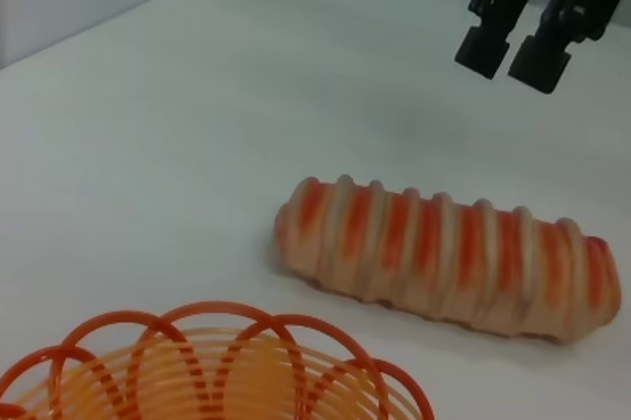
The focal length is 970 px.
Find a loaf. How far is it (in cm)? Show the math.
Position in the image: (448, 257)
Edges: (276, 223), (620, 294)
Size in pixels = √((620 − 276)² + (294 − 223)²) = 351 px
Real size ≈ 14.3 cm
Distance = focal length × real size / size in pixels = 970 × 14.3 / 351 = 39.5 cm
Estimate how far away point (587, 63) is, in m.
0.713
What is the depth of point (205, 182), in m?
0.492
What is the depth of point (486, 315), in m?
0.397
